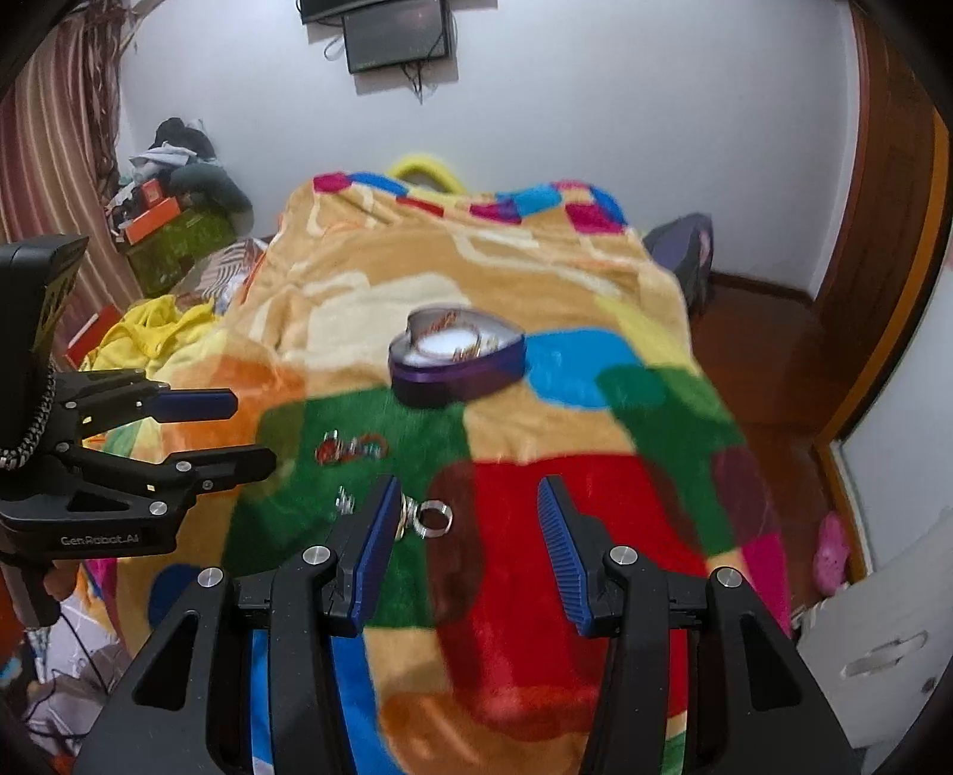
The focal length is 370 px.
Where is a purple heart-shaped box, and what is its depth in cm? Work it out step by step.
Location: (453, 382)
Opposite edges: (388, 359), (526, 351)
Apparent size = sqrt((526 - 388)^2 + (359 - 351)^2) = 138 px
Actual size ≈ 9.8 cm
Distance from the camera = focal length * actual size / apparent size = 370 * 9.8 / 138 = 26.3 cm
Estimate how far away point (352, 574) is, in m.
0.070
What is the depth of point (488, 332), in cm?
28.8
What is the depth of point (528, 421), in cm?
23.6
